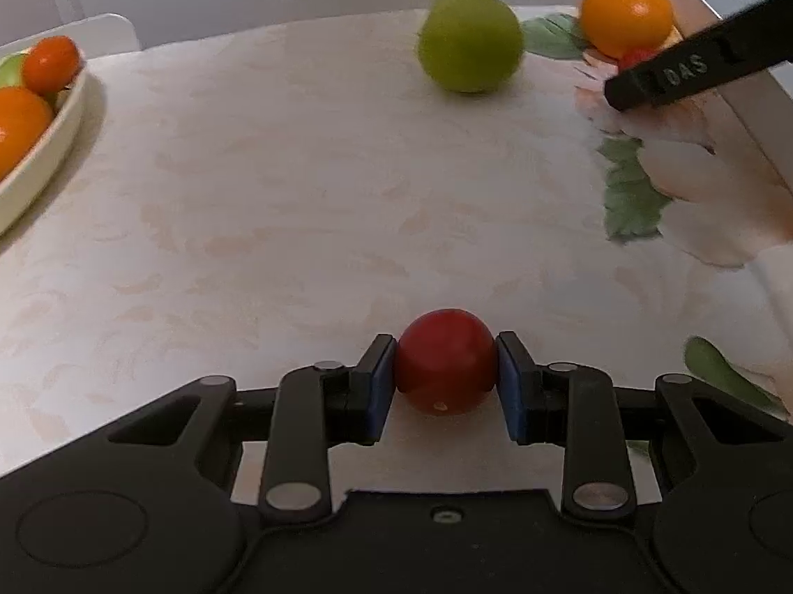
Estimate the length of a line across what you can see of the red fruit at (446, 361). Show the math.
Real size ≈ 3.0 cm
Edges: (446, 309), (446, 414)
Size in the image = 414 − 309 = 105 px
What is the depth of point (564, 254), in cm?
19.9
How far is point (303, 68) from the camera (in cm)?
28.1
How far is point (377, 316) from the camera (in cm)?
18.1
